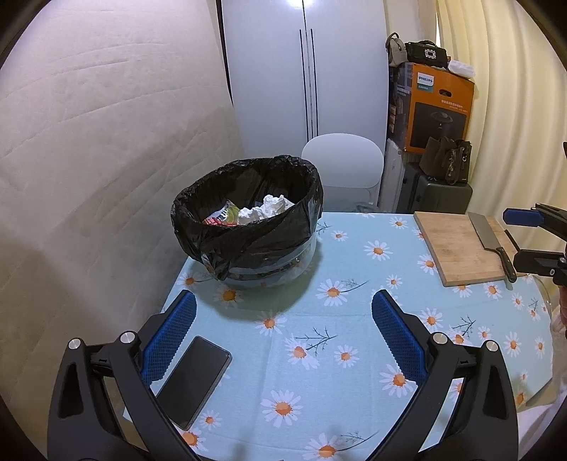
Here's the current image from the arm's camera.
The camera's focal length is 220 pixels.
Q: Which one is closer to the lens, the point at [464, 192] or the thin bag near [248, 231], in this image? Reply in plain English.
A: Closer: the thin bag near [248, 231]
Q: What's the distance to the phone near [194, 381] from the camera position? Reply in plain English.
A: I'd estimate 10.5 in.
Q: Find the depth of the point at [158, 334]. Reply in plain English.
A: 2.8 in, roughly.
Q: Is the point at [409, 371] nearer than 5.3 in to the camera or not? Yes or no?
A: yes
Q: Depth estimate for the point at [416, 77], please. Reply in plain English.
A: The camera is 29.1 in from the point at [416, 77].
Q: Range to the point at [243, 125]? Reply in plain English.
A: Looks like 51.4 in.
